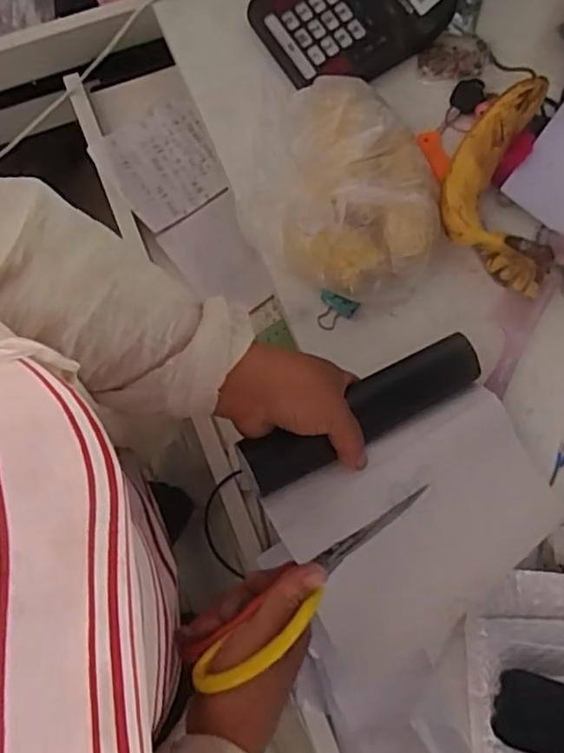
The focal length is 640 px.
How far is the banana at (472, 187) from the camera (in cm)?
57.9
